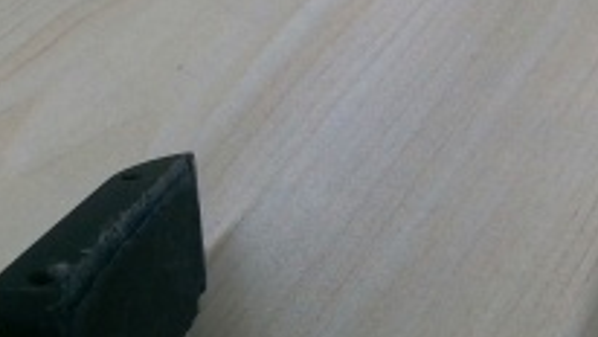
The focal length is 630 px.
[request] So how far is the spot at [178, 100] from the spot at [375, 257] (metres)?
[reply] 0.049 m
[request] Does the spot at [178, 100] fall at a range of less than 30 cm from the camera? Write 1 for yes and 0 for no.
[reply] 1
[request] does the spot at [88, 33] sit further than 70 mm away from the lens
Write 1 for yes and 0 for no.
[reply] 1
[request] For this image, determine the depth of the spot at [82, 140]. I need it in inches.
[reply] 4.8 in
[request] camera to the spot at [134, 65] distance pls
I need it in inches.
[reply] 5.1 in
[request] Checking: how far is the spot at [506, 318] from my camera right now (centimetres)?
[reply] 9.7 cm
